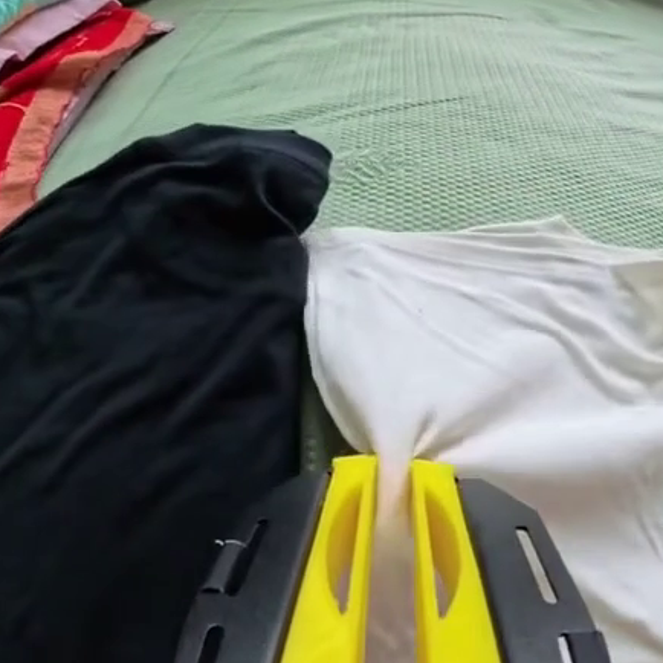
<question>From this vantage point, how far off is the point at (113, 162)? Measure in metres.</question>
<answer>0.28 metres</answer>
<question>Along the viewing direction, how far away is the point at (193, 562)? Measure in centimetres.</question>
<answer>18 centimetres</answer>
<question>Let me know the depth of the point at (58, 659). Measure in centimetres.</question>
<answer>16 centimetres</answer>
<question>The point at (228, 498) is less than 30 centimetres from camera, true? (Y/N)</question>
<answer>Y</answer>
